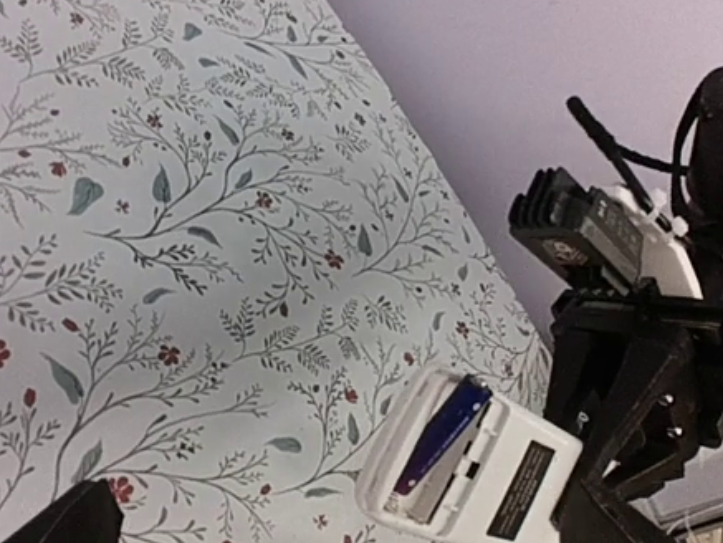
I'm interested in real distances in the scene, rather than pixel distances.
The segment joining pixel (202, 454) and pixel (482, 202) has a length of 20.0 in.
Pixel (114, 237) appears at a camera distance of 12.9 in.
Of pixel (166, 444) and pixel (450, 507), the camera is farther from pixel (166, 444).
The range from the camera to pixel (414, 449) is 6.4 in.
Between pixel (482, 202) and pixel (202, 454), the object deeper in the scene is pixel (482, 202).
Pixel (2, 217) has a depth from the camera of 10.9 in.
